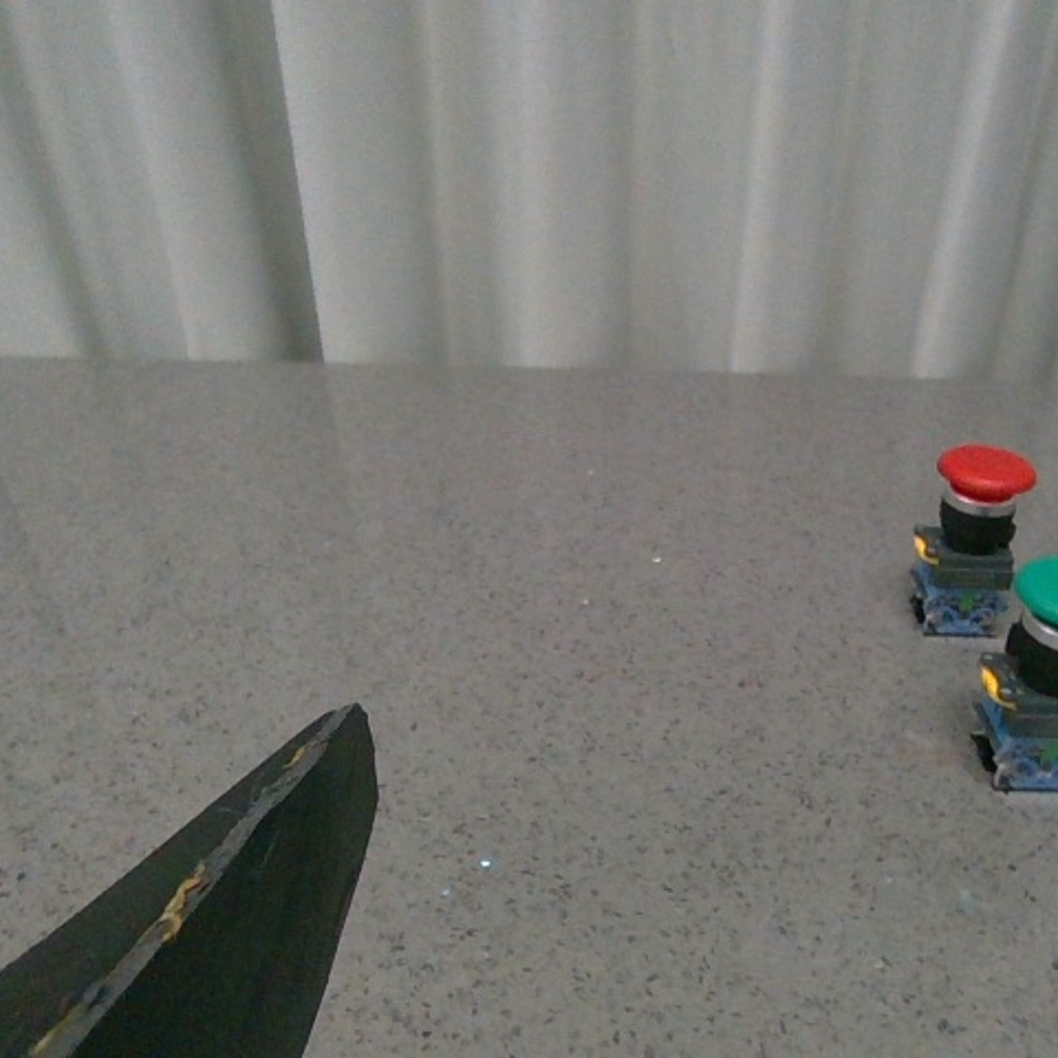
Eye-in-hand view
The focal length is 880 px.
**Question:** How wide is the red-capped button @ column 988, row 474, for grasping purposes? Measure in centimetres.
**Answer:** approximately 3.8 cm

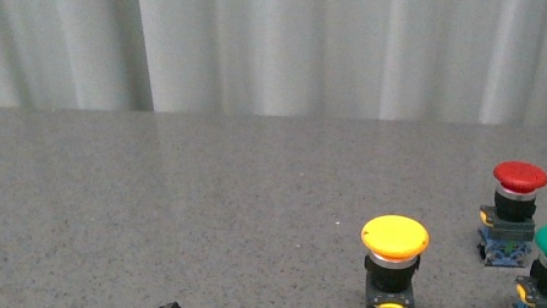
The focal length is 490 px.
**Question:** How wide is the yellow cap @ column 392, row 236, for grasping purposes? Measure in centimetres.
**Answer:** approximately 3.8 cm

